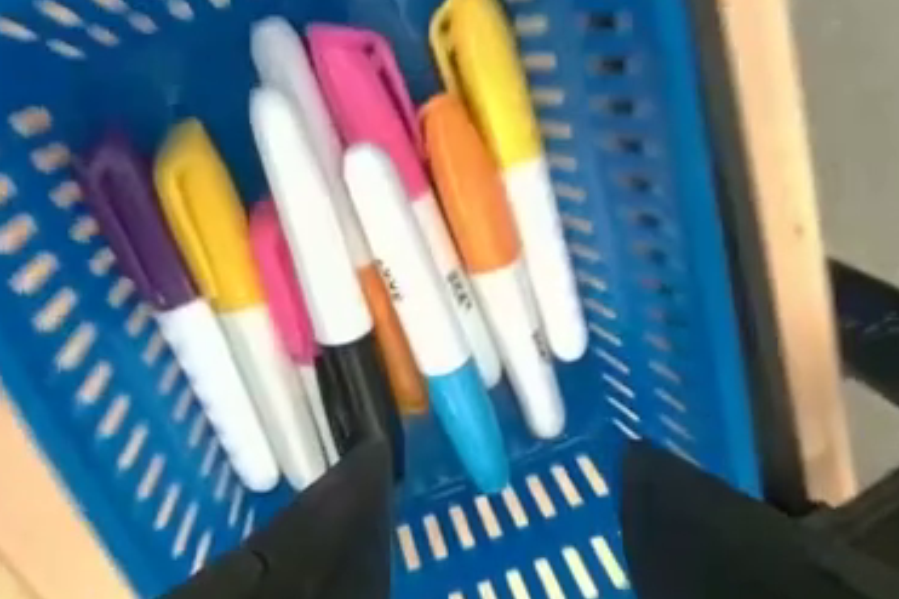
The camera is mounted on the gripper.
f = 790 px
In this shot, the vertical image direction of the blue basket @ (81, 40) with respect to the blue marker @ (420, 299) is up.
Taking the blue marker @ (420, 299) as reference, the blue basket @ (81, 40) appears on the left side in the photo.
